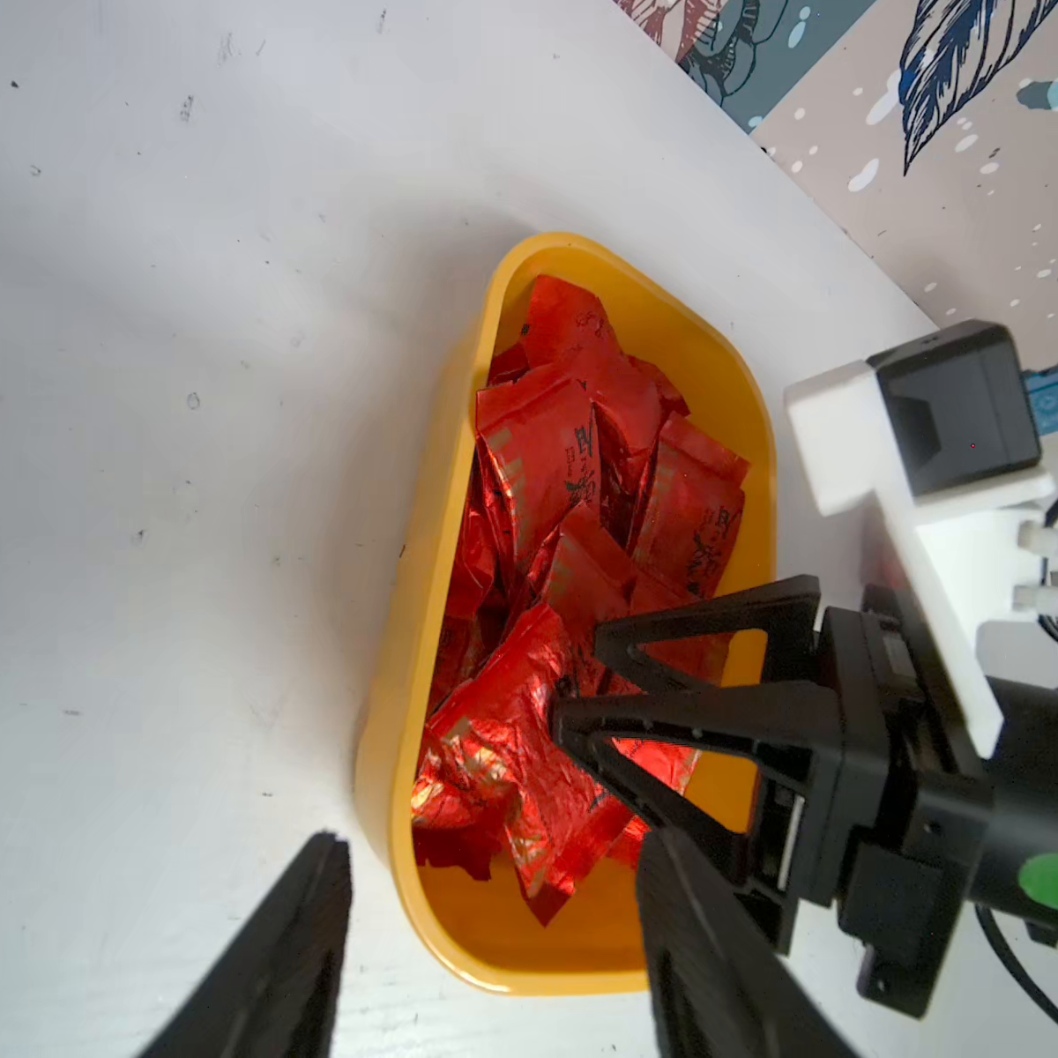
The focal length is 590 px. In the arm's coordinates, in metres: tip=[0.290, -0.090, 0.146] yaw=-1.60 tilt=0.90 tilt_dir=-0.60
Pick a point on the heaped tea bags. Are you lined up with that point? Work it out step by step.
Heaped tea bags: at (543, 430)
Going straight down, the gripper lands at: (283, 762)
Offset right in the picture ≈ 0.059 m
Offset up in the picture ≈ 0.103 m
Picture right, in the arm's axes = (cos(yaw), sin(yaw)) = (cos(-1.60), sin(-1.60)) = (-0.029, -1.000)
Picture up, in the arm's axes = (-sin(yaw), cos(yaw)) = (1.000, -0.029)
Move = offset right × picture right + offset up × picture up = 0.059 × (-0.029, -1.000) + 0.103 × (1.000, -0.029) = (0.101, -0.062) m
New position = tip + move = (0.290, -0.090) + (0.101, -0.062) = (0.391, -0.152) m
Distance to move = √(0.101² + (-0.062)²) = 0.119 m
Lined up (within 0.02 m)? 0.119 ≥ 0.02, so no
